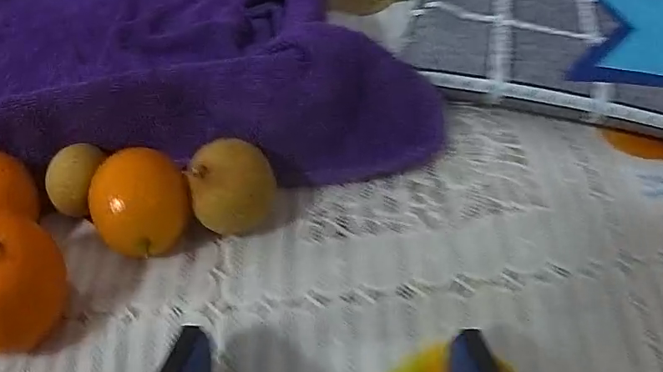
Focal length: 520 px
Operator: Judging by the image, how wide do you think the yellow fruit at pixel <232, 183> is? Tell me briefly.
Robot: About 0.024 meters across.
